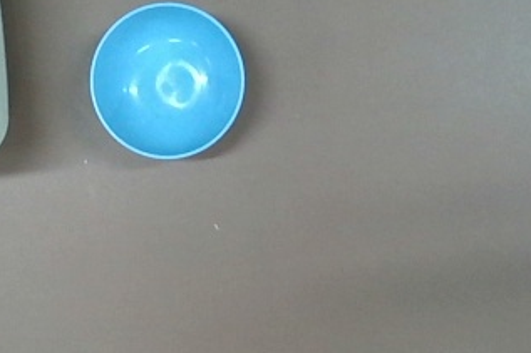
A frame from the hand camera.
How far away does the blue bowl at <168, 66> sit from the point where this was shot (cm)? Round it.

60 centimeters.

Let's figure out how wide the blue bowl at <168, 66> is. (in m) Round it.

0.13 meters.

